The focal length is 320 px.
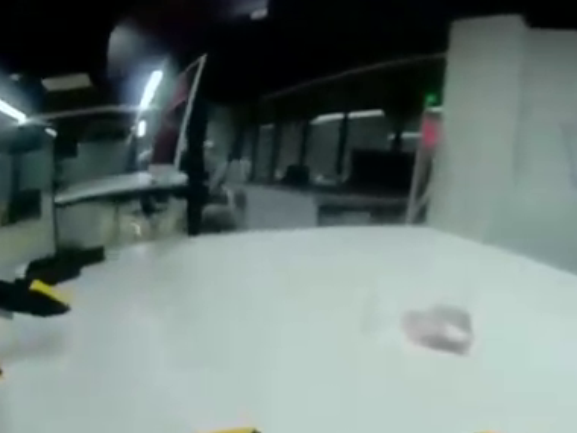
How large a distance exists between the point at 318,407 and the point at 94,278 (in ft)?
1.434

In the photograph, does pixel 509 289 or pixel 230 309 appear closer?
pixel 230 309

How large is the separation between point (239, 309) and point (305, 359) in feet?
0.438

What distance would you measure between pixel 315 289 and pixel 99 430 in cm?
34.5

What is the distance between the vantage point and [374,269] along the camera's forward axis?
1.828ft

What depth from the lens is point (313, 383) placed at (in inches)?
9.40

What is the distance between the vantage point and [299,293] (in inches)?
17.15

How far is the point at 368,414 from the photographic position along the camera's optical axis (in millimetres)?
198

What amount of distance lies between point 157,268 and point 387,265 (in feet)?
1.409

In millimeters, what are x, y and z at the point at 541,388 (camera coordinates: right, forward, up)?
(234, 195, -153)

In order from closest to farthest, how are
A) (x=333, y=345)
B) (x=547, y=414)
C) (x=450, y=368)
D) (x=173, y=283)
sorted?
(x=547, y=414), (x=450, y=368), (x=333, y=345), (x=173, y=283)

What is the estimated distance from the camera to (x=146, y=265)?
54.0cm

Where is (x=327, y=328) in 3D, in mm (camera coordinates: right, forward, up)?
(41, 336, -124)

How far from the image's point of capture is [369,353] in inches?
11.15

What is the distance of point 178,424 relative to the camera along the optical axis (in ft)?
0.605

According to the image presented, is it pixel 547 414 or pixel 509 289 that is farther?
pixel 509 289

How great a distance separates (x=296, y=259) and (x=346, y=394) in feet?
1.271

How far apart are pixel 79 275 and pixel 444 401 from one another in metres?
0.567

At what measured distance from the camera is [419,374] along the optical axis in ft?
0.801

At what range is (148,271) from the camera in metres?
0.511

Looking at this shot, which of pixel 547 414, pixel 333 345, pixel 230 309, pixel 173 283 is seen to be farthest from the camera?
pixel 173 283

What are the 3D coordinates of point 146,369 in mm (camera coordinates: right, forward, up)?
(-137, 247, -129)

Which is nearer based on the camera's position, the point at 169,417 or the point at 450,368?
the point at 169,417
